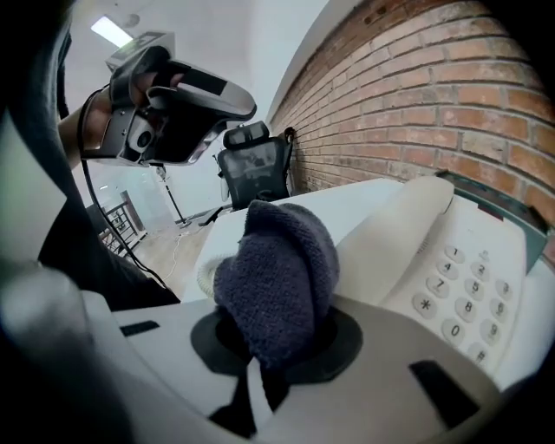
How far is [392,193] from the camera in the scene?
295mm

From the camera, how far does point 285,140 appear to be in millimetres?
1132

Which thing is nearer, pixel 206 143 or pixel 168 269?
pixel 206 143

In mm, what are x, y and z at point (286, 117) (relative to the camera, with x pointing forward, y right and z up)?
(1224, 59, 1160)

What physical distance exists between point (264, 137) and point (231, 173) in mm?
369

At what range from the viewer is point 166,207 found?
2428 millimetres

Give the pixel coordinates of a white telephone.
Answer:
[451,260]

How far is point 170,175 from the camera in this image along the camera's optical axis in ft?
7.10

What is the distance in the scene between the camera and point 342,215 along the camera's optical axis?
25.1cm

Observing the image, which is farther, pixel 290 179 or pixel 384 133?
pixel 290 179

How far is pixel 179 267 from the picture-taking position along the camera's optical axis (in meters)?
1.34

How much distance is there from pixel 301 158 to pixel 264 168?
46.9 cm

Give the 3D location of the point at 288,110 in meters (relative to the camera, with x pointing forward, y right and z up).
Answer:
(1.109, 0.073, 1.152)

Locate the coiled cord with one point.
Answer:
[202, 279]

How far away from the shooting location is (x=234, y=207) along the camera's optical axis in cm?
99.1

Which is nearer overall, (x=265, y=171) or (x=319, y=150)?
(x=319, y=150)

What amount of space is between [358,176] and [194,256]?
6.179 feet

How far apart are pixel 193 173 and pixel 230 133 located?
6.508 ft

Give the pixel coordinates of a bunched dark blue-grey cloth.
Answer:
(277,274)

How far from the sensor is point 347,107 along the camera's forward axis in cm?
44.8
